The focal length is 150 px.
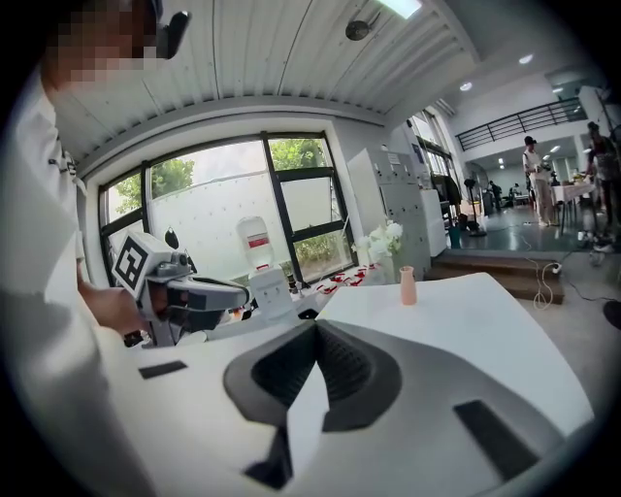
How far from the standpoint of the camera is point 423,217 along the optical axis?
69.62 inches

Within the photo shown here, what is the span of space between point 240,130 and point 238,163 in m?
0.446

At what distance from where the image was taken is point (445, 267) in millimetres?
1743

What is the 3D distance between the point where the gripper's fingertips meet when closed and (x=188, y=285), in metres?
0.158

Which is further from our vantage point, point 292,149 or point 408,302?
point 292,149

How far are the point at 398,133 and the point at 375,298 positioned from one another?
3.434 meters

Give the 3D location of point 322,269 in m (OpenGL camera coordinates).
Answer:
(0.111, -0.330, -2.103)

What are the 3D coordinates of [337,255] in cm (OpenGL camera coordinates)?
(33.5, -13.8, -219.0)

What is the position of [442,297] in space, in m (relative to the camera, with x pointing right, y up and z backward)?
(0.461, -0.183, -0.412)

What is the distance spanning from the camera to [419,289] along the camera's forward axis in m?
0.513

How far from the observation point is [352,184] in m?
1.822

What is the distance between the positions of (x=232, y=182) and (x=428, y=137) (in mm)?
5463

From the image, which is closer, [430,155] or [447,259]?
[447,259]

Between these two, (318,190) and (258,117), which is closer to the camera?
(258,117)

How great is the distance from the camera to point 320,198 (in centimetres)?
205.8

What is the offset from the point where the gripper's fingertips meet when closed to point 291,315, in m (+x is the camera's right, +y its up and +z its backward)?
(-0.210, -0.589, -1.164)

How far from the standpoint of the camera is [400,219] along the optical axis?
5.155ft

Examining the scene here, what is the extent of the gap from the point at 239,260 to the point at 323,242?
3.784 ft

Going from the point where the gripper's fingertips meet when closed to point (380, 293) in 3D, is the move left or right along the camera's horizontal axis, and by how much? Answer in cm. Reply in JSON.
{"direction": "right", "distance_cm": 29.5}

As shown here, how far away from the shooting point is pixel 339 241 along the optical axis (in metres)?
2.191

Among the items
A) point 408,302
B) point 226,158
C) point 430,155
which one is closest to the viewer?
point 408,302

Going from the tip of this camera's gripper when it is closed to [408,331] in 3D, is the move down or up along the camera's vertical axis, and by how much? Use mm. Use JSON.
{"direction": "down", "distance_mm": 187}

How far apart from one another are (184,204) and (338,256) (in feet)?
7.241

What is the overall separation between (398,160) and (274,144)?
1.711 metres

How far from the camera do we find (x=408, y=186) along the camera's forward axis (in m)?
1.653

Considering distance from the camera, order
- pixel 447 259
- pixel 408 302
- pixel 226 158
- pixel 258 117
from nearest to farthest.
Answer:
pixel 408 302
pixel 258 117
pixel 226 158
pixel 447 259

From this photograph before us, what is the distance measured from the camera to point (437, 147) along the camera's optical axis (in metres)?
3.363
